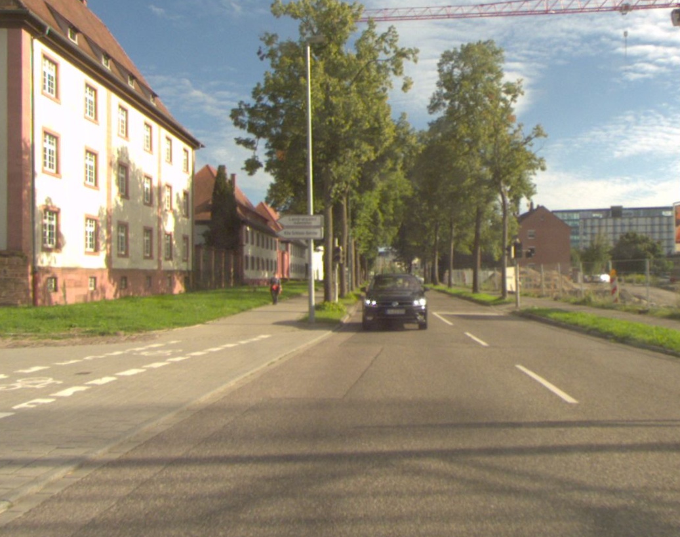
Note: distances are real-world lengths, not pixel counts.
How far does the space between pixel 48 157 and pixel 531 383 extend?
24862 millimetres

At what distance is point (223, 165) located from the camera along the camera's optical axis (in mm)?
61506

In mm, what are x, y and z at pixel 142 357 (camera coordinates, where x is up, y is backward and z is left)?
(-1745, -12019, 3784)

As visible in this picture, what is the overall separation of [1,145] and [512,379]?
23.4 m

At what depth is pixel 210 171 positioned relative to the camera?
7038cm

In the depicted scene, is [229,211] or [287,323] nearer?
[287,323]

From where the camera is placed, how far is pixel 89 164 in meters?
30.8

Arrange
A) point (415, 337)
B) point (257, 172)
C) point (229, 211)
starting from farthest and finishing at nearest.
point (229, 211) → point (257, 172) → point (415, 337)

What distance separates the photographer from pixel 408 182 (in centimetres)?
5667

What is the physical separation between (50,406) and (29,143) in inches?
844

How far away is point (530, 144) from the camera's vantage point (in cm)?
3045

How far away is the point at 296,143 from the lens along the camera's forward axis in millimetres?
23446

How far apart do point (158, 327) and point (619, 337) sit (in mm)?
12494

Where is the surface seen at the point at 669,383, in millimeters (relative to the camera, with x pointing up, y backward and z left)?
(-1771, -8726, -5093)

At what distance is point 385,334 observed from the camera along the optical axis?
56.1 ft

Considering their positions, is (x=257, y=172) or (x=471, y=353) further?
(x=257, y=172)

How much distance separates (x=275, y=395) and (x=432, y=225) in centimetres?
5467

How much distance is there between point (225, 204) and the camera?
201 ft

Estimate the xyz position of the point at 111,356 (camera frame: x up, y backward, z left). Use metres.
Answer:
(-1.75, -12.26, 4.46)

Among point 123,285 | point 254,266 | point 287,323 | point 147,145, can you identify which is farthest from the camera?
point 254,266

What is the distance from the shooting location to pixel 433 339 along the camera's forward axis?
15356 mm

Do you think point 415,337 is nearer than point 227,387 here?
No

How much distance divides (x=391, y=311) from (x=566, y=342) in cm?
467
